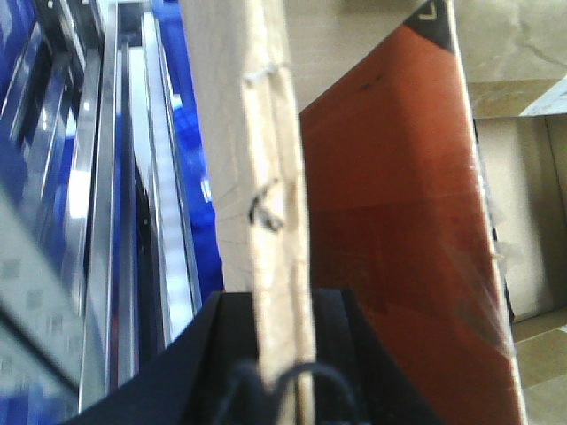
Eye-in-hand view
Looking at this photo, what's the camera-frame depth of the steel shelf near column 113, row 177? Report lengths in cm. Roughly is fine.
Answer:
Looks like 53 centimeters.
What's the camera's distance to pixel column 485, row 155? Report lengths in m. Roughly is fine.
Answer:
Pixel column 485, row 155 sits about 0.32 meters away.
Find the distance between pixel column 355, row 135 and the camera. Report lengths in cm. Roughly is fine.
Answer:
Around 20 centimeters.
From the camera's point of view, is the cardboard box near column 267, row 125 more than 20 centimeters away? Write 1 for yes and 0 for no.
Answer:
0
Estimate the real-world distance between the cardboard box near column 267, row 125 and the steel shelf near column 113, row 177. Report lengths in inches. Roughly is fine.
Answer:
Looks like 19 inches.
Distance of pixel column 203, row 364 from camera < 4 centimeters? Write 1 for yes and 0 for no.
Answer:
0
